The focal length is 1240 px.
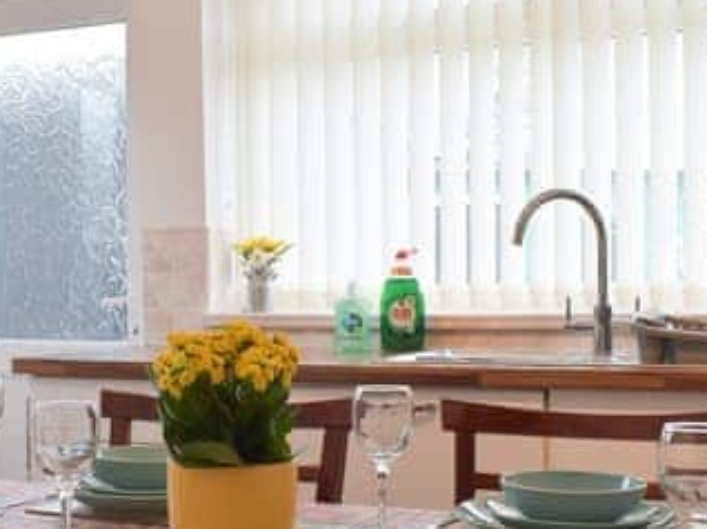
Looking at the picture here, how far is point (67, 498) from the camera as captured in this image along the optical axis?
145cm

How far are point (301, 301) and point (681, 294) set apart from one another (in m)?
1.06

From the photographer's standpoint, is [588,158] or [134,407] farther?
[588,158]

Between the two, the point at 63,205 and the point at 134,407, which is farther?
the point at 63,205

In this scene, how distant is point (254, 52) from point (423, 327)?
3.29ft

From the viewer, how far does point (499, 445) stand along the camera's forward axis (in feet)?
8.72

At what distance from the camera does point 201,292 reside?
367 centimetres

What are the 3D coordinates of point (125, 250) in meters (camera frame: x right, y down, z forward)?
(-0.73, -0.05, 3.96)

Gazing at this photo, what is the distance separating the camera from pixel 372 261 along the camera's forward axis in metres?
3.59

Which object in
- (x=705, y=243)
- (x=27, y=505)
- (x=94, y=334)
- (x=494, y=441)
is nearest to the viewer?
(x=27, y=505)

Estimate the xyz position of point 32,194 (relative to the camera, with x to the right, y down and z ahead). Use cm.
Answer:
(-108, -24, 412)

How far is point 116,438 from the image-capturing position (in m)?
2.15

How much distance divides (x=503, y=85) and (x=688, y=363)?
1.05 meters

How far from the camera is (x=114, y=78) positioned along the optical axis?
4.00 metres

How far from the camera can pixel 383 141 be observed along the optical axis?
359 cm

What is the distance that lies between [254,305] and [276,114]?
573 mm

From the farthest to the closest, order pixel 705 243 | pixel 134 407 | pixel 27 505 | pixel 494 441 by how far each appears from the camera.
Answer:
pixel 705 243 → pixel 494 441 → pixel 134 407 → pixel 27 505

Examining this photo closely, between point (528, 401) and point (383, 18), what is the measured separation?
4.45 ft

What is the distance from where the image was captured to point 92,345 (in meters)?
3.99

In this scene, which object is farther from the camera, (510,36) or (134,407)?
(510,36)

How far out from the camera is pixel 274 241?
12.0 feet

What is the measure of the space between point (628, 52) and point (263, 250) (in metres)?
1.11

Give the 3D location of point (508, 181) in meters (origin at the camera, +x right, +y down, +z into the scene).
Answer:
(0.42, -0.22, 3.46)
